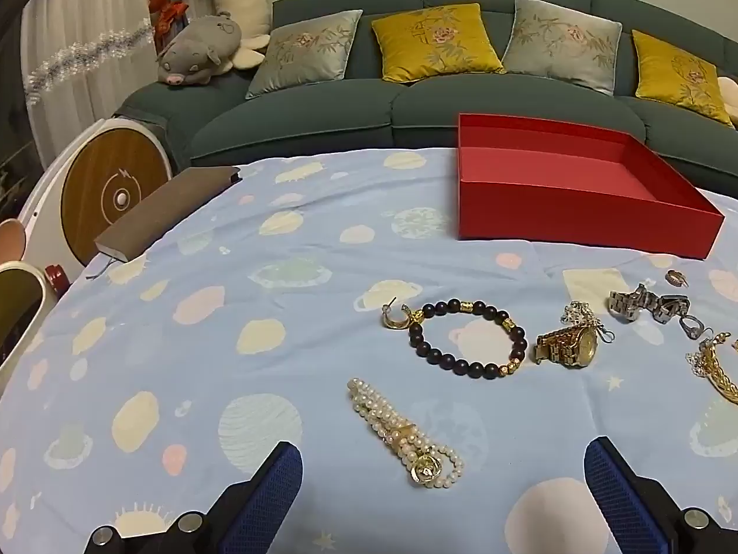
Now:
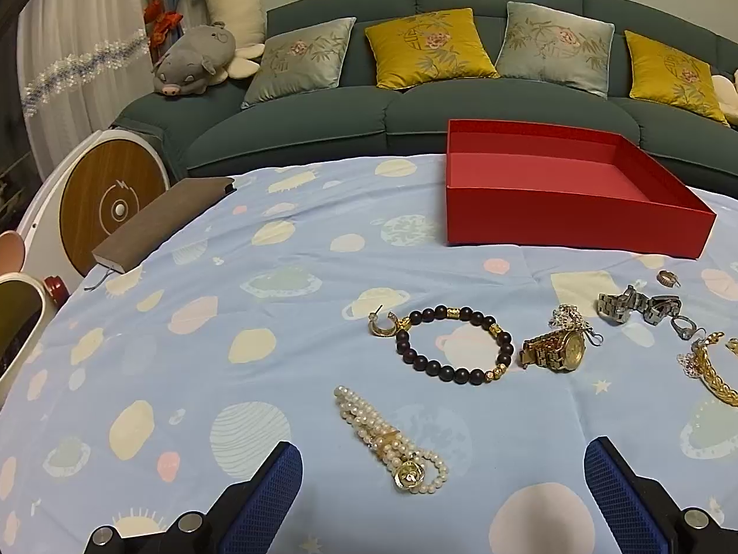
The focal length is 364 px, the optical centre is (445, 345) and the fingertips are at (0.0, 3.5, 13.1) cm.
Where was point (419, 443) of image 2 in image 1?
[434, 437]
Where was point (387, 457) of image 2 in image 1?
[402, 450]
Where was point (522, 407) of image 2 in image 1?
[537, 402]
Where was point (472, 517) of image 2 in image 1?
[487, 512]
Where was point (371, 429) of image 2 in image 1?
[387, 423]
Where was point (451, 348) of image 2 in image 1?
[465, 342]
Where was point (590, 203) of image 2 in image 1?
[600, 201]
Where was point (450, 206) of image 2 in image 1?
[462, 200]
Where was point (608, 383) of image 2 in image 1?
[620, 379]
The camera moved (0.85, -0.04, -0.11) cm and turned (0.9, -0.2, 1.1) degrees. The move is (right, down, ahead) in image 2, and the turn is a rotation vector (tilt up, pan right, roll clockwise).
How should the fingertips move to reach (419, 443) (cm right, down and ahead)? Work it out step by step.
In image 1: (434, 437)
Lens distortion: small
Corrected for the turn = (434, 437) rotated by (-0.9, 0.2, -1.1) degrees = (437, 443)
Parallax in x = 437 - 419 = 18 px
Pixels from centre = 437 - 445 = -8 px
Depth = (focal length * move right - pixels from centre * move ahead) / parallax = (364 * 0.85 - (-8) * (-0.11)) / 18 = (309.4 - 0.88) / 18 = 308.52 / 18 = 17.1 cm
Right of the camera = (x - centre x) * depth / focal length = (419 - 445) * 17.1 / 364 = -1.2 cm
Down from the camera = (y - centre y) * depth / focal length = (443 - 345) * 17.1 / 364 = 4.6 cm
Offset = (right, down, depth) - fingertips = (-1.2, 4.6, 17.1) - (0.0, 3.5, 13.1) = (-1.2, 1.1, 4.0) cm
Between the fingers? no
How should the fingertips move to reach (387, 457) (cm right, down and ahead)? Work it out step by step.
In image 1: (402, 450)
Lens distortion: too large to triangulate
Depth by eye: about 15.5 cm
Right of the camera: about -2.6 cm
Down from the camera: about 4.9 cm
Offset = (right, down, depth) - fingertips = (-2.6, 4.9, 15.5) - (0.0, 3.5, 13.1) = (-2.6, 1.4, 2.4) cm
Between the fingers? no
